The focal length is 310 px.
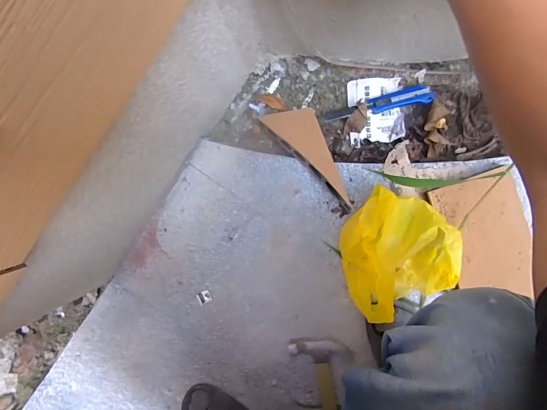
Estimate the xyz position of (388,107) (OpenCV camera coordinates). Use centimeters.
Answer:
(22.9, -19.3, 61.9)

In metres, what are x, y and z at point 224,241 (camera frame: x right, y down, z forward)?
(-0.101, 0.075, 0.638)

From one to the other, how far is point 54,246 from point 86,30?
0.302 meters

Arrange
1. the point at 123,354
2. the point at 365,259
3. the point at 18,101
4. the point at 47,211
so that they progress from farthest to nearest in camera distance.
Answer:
the point at 123,354 → the point at 365,259 → the point at 47,211 → the point at 18,101

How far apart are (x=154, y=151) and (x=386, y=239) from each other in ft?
1.301

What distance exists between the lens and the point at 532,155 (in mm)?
228

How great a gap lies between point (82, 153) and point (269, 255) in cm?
41.1

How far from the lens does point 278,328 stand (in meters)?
0.655

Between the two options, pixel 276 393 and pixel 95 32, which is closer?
pixel 95 32

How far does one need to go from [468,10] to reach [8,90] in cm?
32.6

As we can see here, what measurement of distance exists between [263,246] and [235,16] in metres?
0.405

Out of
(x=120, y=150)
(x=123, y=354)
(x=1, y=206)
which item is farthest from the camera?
(x=123, y=354)

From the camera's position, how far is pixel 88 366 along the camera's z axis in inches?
27.65

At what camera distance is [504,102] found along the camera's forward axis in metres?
0.233

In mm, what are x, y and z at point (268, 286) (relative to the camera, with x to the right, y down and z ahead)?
(-10, 170, 644)

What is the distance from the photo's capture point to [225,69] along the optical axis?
1.769ft

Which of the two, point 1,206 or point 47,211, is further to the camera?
point 47,211

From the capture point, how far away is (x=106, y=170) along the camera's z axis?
0.409 meters

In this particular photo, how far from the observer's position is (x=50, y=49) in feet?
0.679

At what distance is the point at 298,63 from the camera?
2.117 feet

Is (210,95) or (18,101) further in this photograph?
(210,95)

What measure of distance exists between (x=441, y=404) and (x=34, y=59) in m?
0.383

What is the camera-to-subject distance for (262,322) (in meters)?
0.651
